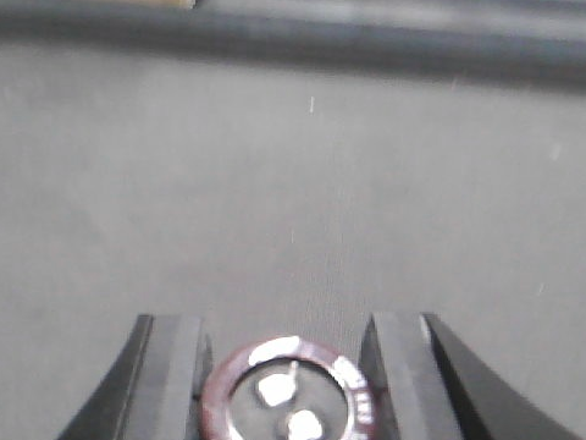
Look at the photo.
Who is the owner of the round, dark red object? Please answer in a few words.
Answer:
The photo cannot show that.
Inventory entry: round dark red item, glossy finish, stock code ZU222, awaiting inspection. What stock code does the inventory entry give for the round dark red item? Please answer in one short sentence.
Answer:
The stock code is ZU222.
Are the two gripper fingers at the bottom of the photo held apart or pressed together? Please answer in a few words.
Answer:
They are held apart.
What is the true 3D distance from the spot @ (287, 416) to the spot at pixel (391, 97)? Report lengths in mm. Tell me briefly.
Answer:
Straight line: 773 millimeters.
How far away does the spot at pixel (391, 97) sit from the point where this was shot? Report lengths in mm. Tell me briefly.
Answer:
About 829 millimeters.
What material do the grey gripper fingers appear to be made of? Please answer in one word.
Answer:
Plastic
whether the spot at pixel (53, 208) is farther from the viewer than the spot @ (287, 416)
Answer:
yes
